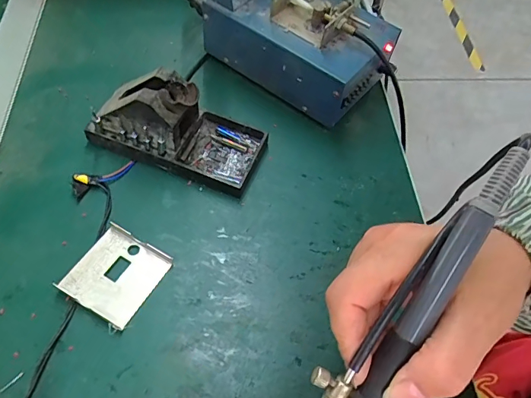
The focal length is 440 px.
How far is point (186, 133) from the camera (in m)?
0.375
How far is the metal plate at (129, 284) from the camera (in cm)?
35.7
